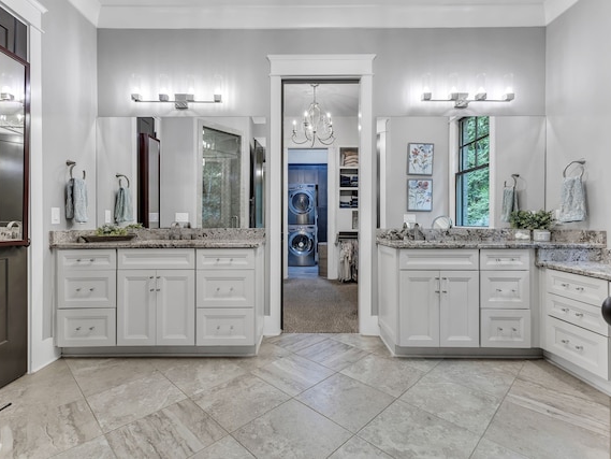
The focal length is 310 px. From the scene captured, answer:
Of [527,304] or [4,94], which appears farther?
[527,304]

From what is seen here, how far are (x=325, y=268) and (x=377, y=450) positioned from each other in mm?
4255

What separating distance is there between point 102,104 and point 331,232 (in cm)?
373

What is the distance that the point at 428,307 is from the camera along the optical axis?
2.41 metres

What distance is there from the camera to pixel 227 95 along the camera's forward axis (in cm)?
294

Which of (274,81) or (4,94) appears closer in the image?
(4,94)

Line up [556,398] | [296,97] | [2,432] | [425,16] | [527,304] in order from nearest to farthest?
1. [2,432]
2. [556,398]
3. [527,304]
4. [425,16]
5. [296,97]

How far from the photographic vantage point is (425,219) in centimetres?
301

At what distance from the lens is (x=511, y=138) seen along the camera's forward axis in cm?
295

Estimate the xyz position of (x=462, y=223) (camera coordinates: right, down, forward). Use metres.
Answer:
(1.48, -0.06, 2.99)

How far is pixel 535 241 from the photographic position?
278cm

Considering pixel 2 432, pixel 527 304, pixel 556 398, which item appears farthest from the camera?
pixel 527 304

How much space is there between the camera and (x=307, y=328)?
307 centimetres

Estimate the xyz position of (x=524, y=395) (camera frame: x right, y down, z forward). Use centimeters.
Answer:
(136, 103, 196)

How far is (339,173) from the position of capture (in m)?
5.48

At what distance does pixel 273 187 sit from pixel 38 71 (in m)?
1.94

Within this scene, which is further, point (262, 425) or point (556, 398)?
point (556, 398)

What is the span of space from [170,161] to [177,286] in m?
1.27

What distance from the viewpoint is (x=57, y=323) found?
7.66 ft

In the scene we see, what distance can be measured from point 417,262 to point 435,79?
181 centimetres

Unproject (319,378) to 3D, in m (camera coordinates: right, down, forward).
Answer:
(0.09, 1.02, 2.12)

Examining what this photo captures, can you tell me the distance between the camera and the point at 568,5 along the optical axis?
270 centimetres

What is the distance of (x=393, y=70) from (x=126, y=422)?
3.38 meters
